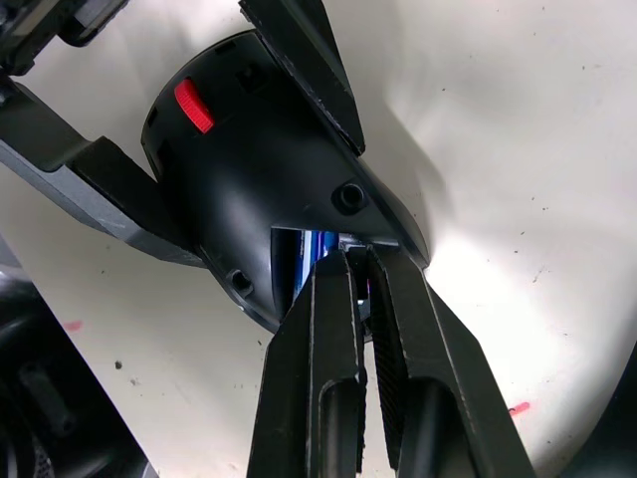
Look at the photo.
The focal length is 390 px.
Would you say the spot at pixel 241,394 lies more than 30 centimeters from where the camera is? No
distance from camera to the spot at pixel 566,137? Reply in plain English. The spot at pixel 566,137 appears at a camera distance of 11.2 centimeters.
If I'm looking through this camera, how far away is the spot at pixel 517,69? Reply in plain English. From the lens, the spot at pixel 517,69 is about 11.3 centimeters away.
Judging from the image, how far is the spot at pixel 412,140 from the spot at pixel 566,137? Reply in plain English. The segment joining the spot at pixel 412,140 and the spot at pixel 566,137 has a length of 4.4 centimeters.
